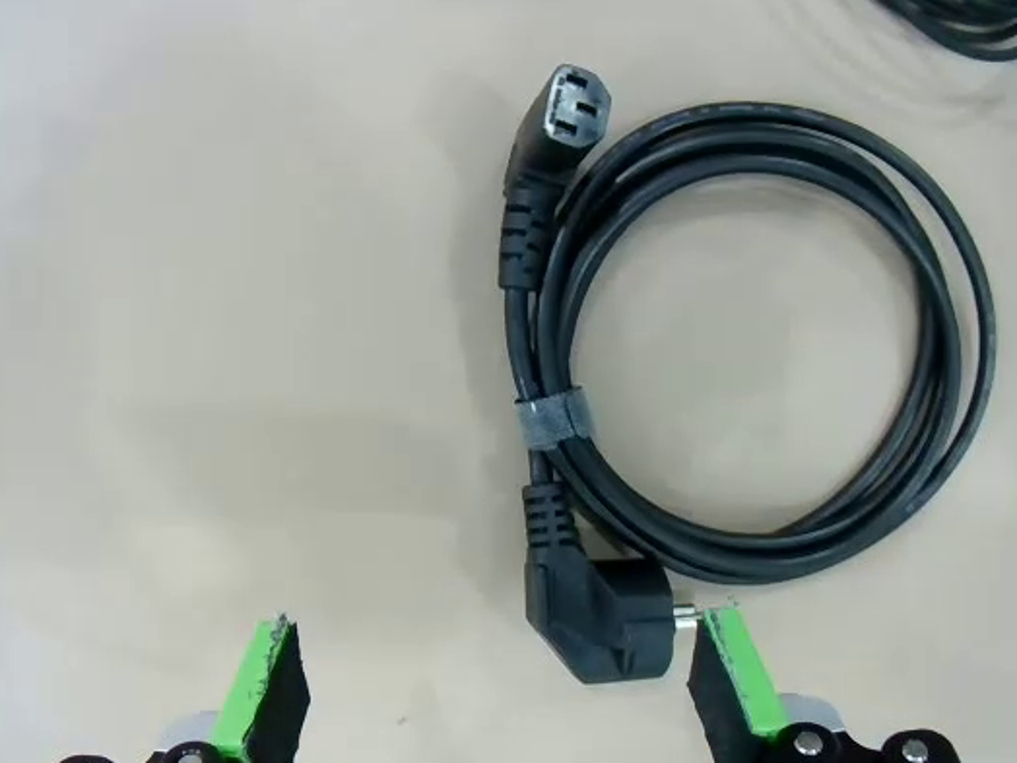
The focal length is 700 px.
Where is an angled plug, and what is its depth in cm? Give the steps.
Pixel: (604, 628)
Endpoints: (525, 583), (666, 580)
Span in pixels = √((666 - 525)² + (583 - 580)²) = 141 px
Actual span ≈ 4.0 cm
Distance from the camera = focal length × actual span / span in pixels = 700 × 4.0 / 141 = 19.9 cm
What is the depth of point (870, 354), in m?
0.207
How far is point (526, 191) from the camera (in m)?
0.180
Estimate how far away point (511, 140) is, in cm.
19.5
